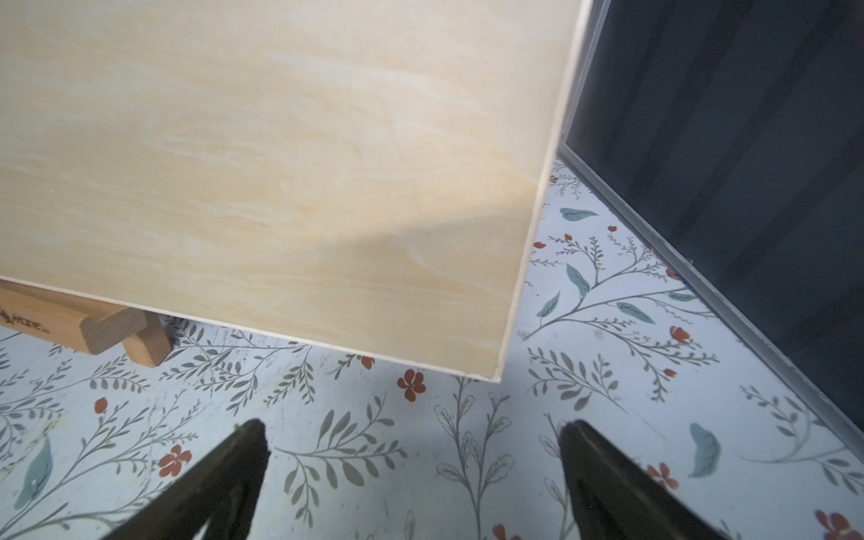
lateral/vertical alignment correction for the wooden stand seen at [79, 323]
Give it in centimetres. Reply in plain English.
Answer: You'd go 16.1 cm to the left and 0.1 cm up.
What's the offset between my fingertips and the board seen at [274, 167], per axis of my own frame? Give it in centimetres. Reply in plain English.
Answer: Should be 5.5 cm to the left, 6.8 cm up and 5.3 cm forward.
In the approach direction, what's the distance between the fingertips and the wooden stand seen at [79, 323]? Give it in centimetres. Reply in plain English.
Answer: I'd say 5.2 cm.
